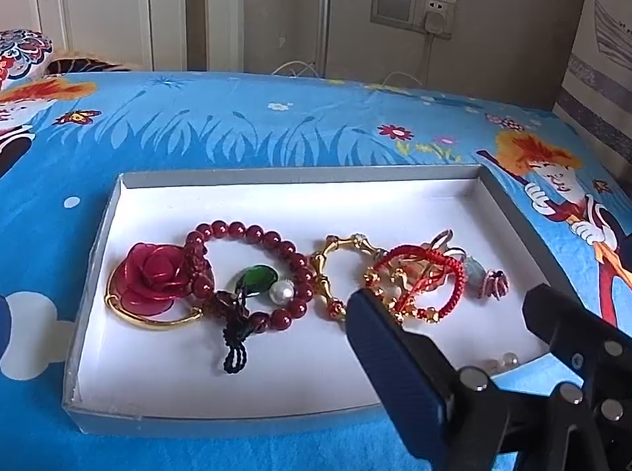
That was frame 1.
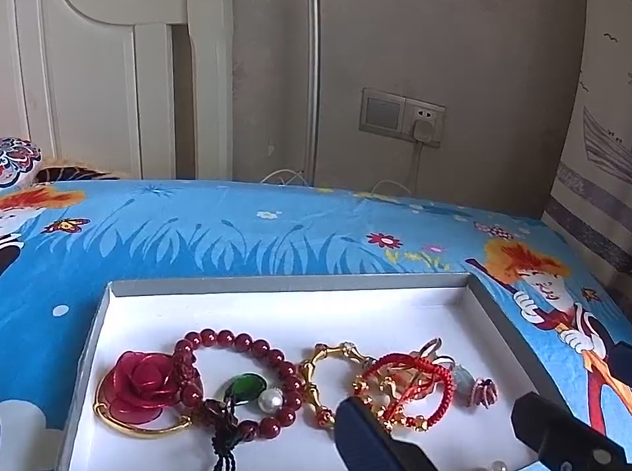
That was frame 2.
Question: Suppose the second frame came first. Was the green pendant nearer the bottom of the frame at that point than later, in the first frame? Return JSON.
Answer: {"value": "yes"}

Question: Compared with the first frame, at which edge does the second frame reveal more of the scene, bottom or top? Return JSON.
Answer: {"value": "top"}

